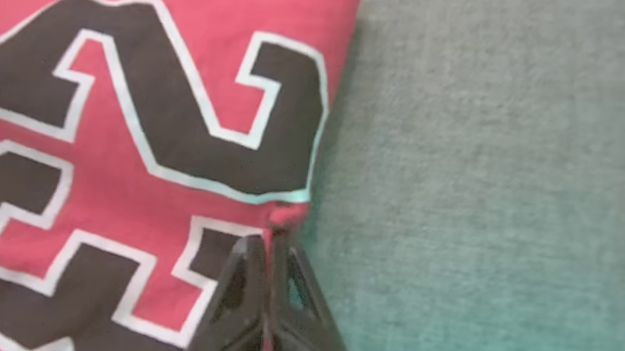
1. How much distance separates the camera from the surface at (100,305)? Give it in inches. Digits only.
3.5
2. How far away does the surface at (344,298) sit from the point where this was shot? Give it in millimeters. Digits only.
103
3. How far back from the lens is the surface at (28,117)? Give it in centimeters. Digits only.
9.7
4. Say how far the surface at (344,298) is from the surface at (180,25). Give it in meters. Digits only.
0.069
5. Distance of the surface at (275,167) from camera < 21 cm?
Yes.
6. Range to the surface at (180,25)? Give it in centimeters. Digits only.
10.6
